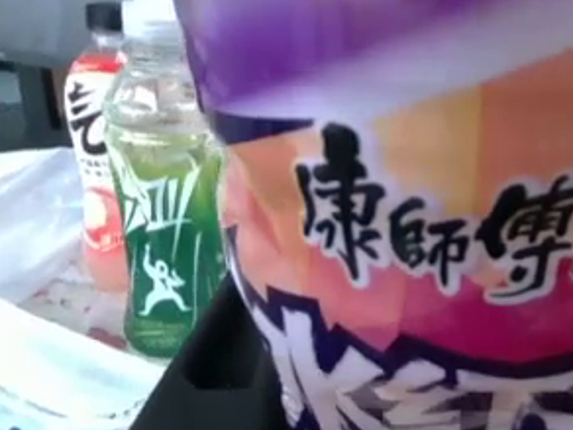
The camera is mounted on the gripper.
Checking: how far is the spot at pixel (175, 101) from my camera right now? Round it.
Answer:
Maybe 35 cm.
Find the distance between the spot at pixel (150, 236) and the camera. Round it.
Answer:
The depth is 38 cm.
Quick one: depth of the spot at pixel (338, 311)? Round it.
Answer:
7 cm from the camera.
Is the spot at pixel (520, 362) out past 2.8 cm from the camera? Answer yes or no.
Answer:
Yes.
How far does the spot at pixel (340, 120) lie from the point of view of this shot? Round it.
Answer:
Roughly 6 cm from the viewpoint.
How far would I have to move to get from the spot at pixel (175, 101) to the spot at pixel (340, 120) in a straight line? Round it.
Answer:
It comes to 30 cm.
